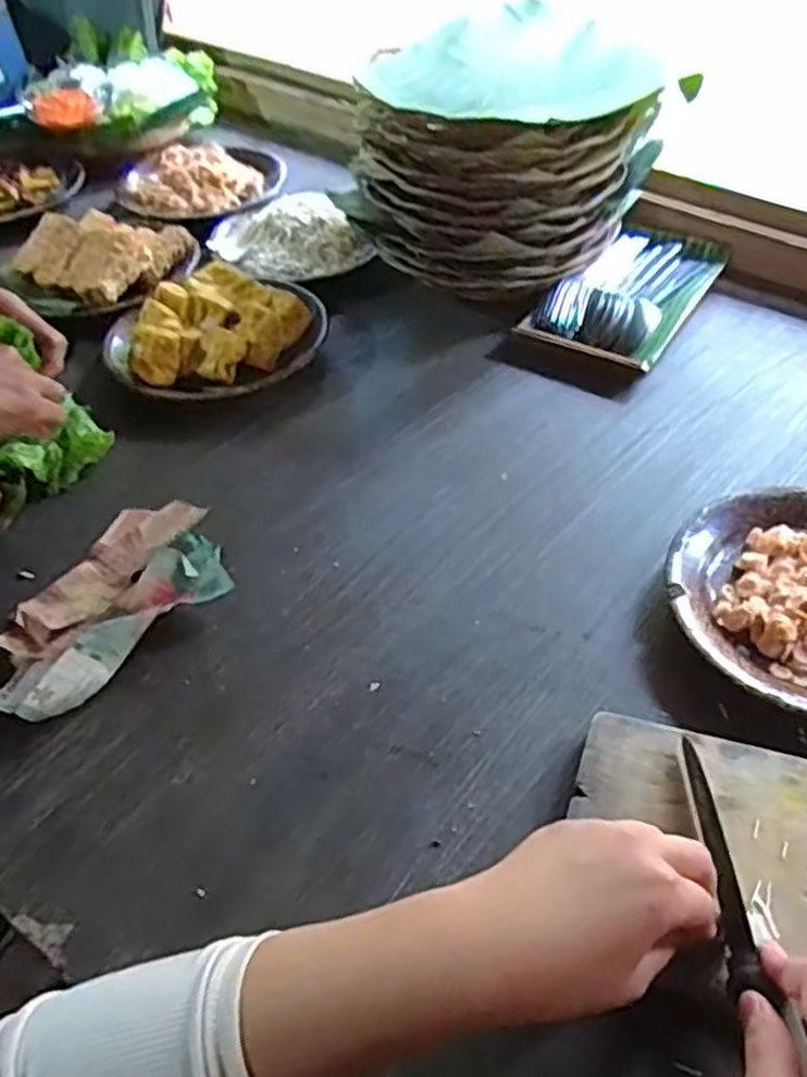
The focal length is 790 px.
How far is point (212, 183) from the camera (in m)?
0.876
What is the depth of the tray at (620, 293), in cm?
73.9
